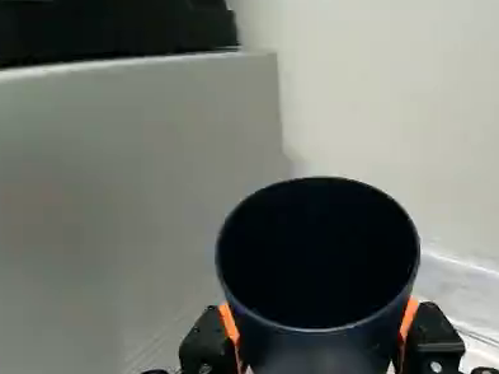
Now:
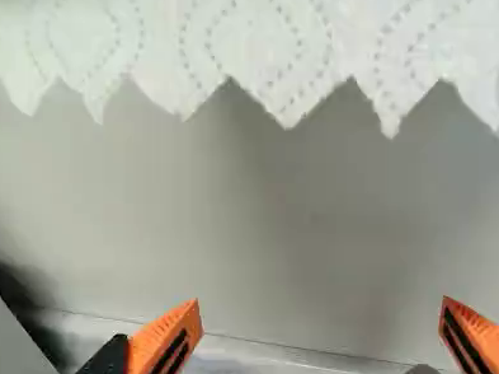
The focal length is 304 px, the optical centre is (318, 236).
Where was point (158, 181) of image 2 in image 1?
[496, 46]
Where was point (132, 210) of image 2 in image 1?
[442, 85]
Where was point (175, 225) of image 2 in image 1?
[487, 103]
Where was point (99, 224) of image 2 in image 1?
[392, 103]
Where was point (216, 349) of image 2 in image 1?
[461, 260]
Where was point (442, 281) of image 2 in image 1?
out of view
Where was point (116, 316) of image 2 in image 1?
hidden
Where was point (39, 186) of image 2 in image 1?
[347, 59]
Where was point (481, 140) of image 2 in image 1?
out of view
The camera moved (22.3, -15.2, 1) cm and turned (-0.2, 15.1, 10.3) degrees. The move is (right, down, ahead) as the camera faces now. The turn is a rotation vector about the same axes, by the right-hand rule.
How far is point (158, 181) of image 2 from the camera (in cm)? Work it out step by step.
In image 1: (496, 46)
Lens distortion: small
With the camera's turn undone = (496, 46) rotated by (0.2, -15.1, -10.3) degrees = (370, 43)
Disparity in x = 370 - 158 = 212 px
Pixels from centre = 370 - 318 = 52 px
Depth = (focal length * move right - pixels from centre * move ahead) / disparity = (304 * 22.3 - 52 * 1) / 212 = (6779.2 - 52) / 212 = 6727.2 / 212 = 31.7 cm
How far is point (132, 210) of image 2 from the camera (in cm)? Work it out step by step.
In image 1: (442, 85)
Lens distortion: small
With the camera's turn undone = (442, 85) rotated by (0.2, -15.1, -10.3) degrees = (330, 81)
Disparity in x = 330 - 132 = 198 px
Pixels from centre = 330 - 318 = 12 px
Depth = (focal length * move right - pixels from centre * move ahead) / disparity = (304 * 22.3 - 12 * 1) / 198 = (6779.2 - 12) / 198 = 6767.2 / 198 = 34.2 cm
